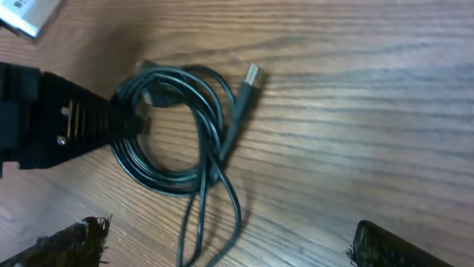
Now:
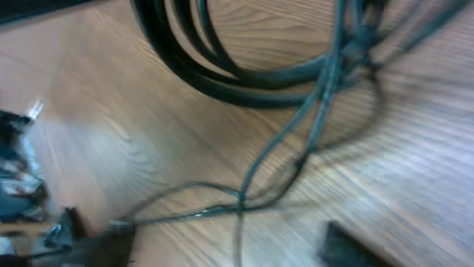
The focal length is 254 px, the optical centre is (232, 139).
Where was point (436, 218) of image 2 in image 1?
[300, 206]
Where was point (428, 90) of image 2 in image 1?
[248, 61]
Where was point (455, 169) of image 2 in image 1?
[299, 143]
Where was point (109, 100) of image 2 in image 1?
out of view
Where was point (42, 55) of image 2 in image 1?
out of view
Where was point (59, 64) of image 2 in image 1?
out of view
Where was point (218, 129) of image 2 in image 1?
[84, 177]
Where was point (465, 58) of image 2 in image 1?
[267, 12]
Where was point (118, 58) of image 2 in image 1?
out of view
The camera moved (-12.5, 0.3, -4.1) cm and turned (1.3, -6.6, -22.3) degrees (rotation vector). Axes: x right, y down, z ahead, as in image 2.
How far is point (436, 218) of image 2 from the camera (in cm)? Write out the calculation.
Same point in image 1: (300, 206)
Lens distortion: small
Corrected for the turn = (300, 206) rotated by (-1.3, 6.6, 22.3) degrees = (299, 242)
Disparity in x = 299 - 436 = -137 px
Pixels from centre = 299 - 232 = 67 px
Depth = (focal length * move right - pixels from centre * move ahead) / disparity = (254 * (-12.5) - 67 * (-4.1)) / (-137) = (-3175 - (-274.7)) / (-137) = -2900.3 / (-137) = 21.2 cm
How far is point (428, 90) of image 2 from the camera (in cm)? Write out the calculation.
Same point in image 1: (248, 61)
Lens distortion: small
Corrected for the turn = (248, 61) rotated by (-1.3, 6.6, 22.3) degrees = (305, 83)
Disparity in x = 305 - 428 = -123 px
Pixels from centre = 305 - 232 = 73 px
Depth = (focal length * move right - pixels from centre * move ahead) / disparity = (254 * (-12.5) - 73 * (-4.1)) / (-123) = (-3175 - (-299.3)) / (-123) = -2875.7 / (-123) = 23.4 cm
